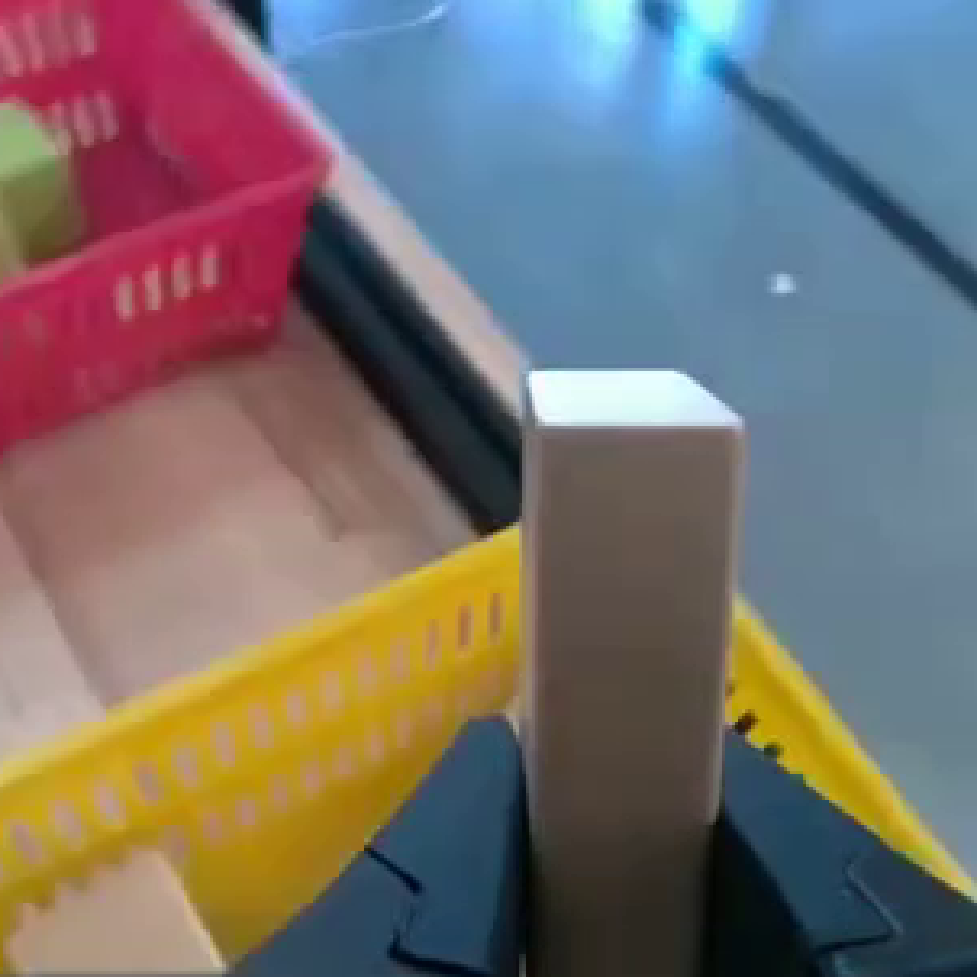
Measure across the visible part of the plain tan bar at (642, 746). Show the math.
Physical size ≈ 1.5 cm
Edge pixels: (523, 746), (723, 746)
Apparent size = 723 - 523 = 200 px
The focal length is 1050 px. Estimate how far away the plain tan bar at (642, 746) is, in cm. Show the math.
Depth = focal length · physical size / apparent size = 1050 · 1.5 / 200 = 7.9 cm
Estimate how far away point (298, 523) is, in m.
0.258
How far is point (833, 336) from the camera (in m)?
1.417
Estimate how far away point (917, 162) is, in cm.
163.9
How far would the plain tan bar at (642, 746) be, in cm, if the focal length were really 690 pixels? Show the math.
Depth = focal length · physical size / apparent size = 690 · 1.5 / 200 = 5.2 cm
